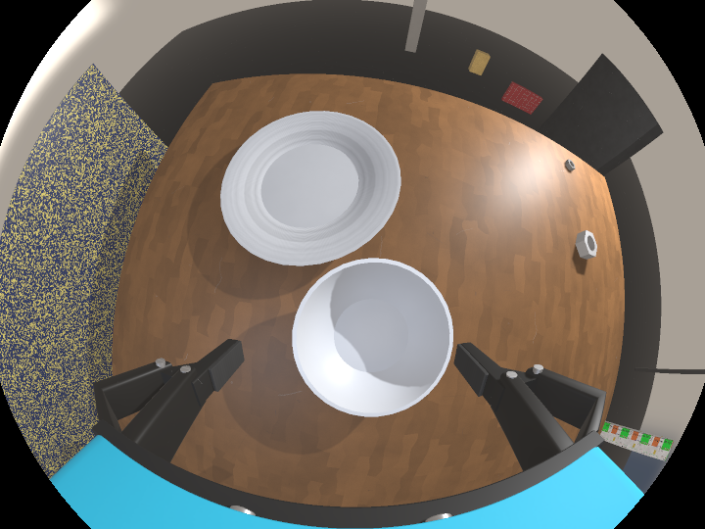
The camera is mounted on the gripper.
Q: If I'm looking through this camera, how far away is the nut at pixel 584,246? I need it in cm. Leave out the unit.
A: 18.4
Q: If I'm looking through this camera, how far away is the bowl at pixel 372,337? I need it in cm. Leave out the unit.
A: 17.4
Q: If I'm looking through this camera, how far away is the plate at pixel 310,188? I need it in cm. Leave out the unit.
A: 19.9
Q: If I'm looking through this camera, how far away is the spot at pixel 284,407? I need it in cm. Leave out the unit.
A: 16.4
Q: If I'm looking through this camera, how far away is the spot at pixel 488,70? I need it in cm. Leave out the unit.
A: 153.4
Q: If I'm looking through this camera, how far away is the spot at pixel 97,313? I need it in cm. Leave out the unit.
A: 28.9
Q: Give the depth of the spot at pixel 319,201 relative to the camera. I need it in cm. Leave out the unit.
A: 19.6
